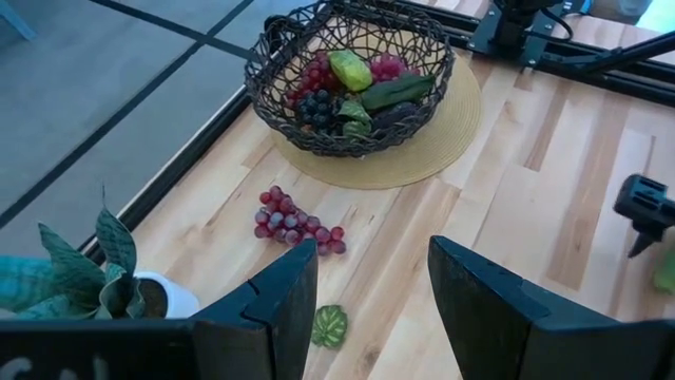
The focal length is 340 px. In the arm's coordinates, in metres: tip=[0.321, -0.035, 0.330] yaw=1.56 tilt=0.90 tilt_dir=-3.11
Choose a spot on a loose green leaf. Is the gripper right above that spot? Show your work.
Loose green leaf: at (329, 326)
Where the gripper would land: (365, 362)
Error right in the image: about -0.041 m
Error up in the image: about 0.039 m
Image right, in the arm's axes = (cos(yaw), sin(yaw)) = (cos(1.56), sin(1.56)) = (0.011, 1.000)
Image up, in the arm's axes = (-sin(yaw), cos(yaw)) = (-1.000, 0.011)
Move = error right * image right + error up * image up = -0.041 * (0.011, 1.000) + 0.039 * (-1.000, 0.011) = (-0.039, -0.041) m
New position = tip + move = (0.321, -0.035) + (-0.039, -0.041) = (0.282, -0.076) m
Distance to move = sqrt((-0.039)^2 + (-0.041)^2) = 0.057 m
Lined up (within 0.02 m)? 0.057 >= 0.02, so no
